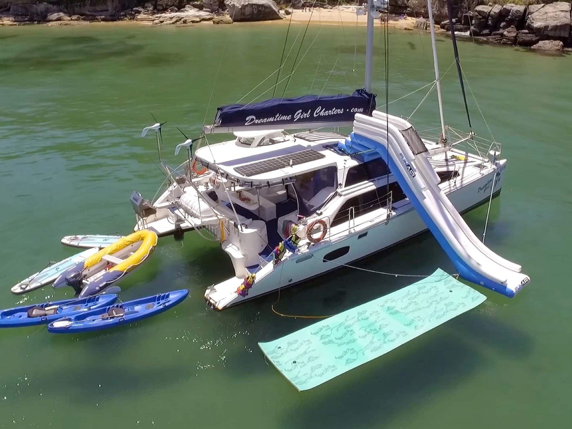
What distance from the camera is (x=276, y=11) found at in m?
55.4

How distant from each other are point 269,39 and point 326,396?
41.8 m

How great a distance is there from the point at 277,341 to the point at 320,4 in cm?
5480

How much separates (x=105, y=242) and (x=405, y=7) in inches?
1555

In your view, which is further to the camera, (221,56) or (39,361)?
(221,56)

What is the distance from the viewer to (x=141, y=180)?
57.0 feet

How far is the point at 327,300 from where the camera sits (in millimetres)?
11445

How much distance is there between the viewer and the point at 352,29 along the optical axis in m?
48.0

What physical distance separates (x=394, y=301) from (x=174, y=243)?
257 inches

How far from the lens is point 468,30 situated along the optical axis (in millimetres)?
44688

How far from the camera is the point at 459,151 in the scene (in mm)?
15539

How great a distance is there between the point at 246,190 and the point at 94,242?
14.8 ft

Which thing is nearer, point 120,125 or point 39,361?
point 39,361

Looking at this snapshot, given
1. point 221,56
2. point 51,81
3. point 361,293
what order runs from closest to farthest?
1. point 361,293
2. point 51,81
3. point 221,56

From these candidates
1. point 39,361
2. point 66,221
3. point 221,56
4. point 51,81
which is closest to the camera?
point 39,361

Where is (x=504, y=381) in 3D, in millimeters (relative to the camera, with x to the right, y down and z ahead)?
(4323, 3306, 9328)

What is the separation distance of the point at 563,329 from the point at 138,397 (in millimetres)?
9198

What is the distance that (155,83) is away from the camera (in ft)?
99.5

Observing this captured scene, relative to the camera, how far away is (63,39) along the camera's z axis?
46.2 metres

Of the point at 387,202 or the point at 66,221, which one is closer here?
the point at 387,202

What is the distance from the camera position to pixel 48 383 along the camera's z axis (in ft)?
30.4

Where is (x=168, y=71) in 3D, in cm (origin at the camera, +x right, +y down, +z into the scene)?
(-834, -1010, 3341)

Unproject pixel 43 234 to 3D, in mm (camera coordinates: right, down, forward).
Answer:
(-7200, 606, 14000)
